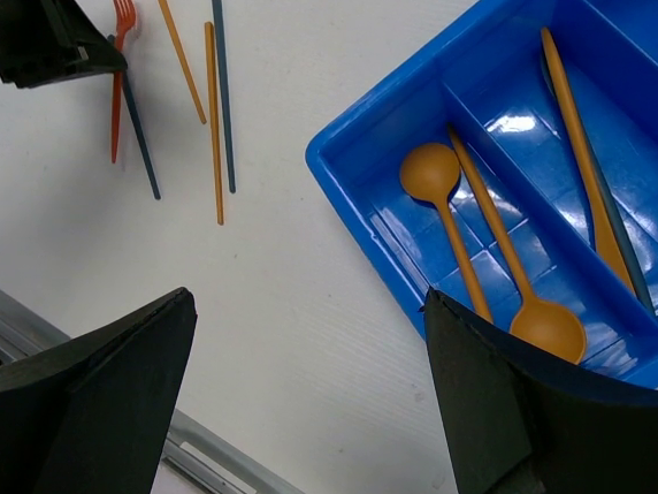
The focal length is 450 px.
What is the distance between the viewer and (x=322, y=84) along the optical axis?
14.24 inches

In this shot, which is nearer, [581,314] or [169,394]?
[169,394]

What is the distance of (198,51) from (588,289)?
1.223ft

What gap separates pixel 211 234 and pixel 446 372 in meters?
0.292

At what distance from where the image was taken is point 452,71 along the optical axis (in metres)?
0.262

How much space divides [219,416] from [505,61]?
1.072 feet

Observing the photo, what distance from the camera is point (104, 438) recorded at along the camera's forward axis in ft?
0.288

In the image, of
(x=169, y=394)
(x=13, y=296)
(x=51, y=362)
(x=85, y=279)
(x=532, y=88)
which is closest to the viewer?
(x=51, y=362)

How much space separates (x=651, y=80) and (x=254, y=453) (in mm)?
348

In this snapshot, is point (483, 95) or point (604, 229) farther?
point (483, 95)

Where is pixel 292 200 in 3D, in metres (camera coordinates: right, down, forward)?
(-0.029, -0.036, 0.356)

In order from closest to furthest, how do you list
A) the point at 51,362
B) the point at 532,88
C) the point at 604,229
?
the point at 51,362
the point at 604,229
the point at 532,88

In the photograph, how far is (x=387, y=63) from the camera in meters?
0.344

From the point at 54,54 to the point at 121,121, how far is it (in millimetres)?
108

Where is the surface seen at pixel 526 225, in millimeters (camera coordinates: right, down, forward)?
(126, -14, 287)

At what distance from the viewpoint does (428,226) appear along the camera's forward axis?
311mm

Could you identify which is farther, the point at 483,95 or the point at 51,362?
the point at 483,95

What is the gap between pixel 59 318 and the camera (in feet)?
1.404

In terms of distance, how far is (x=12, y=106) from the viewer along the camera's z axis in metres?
0.495

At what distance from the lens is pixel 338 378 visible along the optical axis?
0.323 m

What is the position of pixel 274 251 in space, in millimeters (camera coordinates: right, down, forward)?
(-43, 4, 356)

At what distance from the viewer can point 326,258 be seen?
340mm

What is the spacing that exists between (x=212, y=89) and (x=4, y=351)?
0.333m
